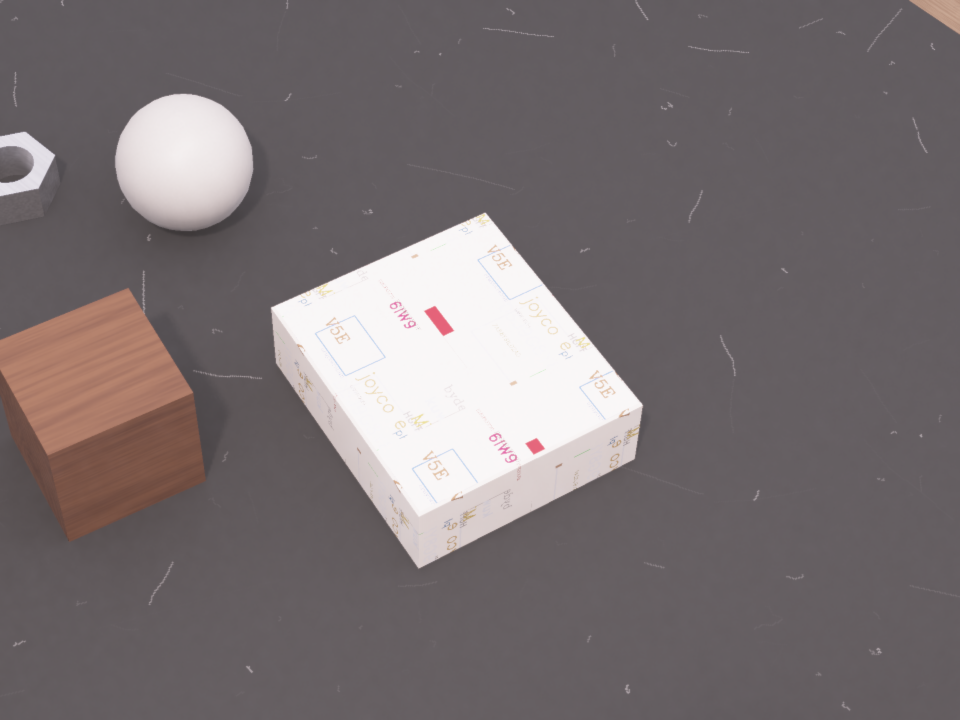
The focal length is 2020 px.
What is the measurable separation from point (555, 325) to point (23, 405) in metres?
0.15

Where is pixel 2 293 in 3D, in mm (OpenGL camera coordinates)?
(-148, 21, -628)

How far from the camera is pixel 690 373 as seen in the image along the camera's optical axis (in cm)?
61.5

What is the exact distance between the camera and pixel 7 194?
0.64 m

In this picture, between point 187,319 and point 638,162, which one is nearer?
point 187,319

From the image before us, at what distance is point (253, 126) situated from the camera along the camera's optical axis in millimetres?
675

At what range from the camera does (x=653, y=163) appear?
26.34 inches

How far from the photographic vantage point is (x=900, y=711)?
547 mm

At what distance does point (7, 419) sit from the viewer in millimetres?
587

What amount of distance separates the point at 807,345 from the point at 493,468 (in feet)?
0.40

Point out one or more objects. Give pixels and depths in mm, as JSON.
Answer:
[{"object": "block", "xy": [100, 413], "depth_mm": 548}]

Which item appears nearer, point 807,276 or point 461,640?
point 461,640

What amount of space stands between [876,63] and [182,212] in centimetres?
24.9

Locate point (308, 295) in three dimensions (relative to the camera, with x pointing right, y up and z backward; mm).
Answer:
(-50, 19, -594)

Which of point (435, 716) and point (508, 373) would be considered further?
point (508, 373)

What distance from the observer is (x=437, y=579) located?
0.57m

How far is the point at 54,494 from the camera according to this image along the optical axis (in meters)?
0.56

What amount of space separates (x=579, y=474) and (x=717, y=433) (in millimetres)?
48
